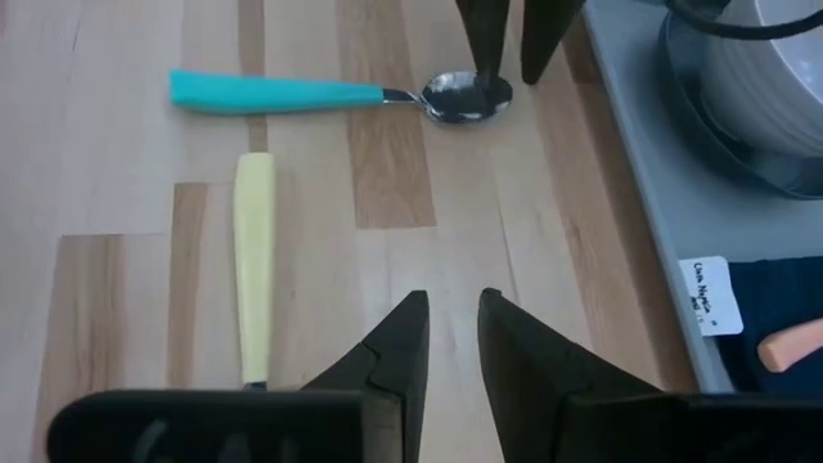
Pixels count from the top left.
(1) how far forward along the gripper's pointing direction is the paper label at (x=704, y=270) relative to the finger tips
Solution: 14.9 cm
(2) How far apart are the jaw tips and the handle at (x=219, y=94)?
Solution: 17.6 cm
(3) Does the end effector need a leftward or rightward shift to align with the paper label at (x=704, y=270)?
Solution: Right
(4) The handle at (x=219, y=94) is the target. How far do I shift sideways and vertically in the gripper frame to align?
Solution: 11.1 cm to the left; 4.8 cm up
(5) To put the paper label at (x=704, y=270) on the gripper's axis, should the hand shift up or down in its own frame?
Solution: Down
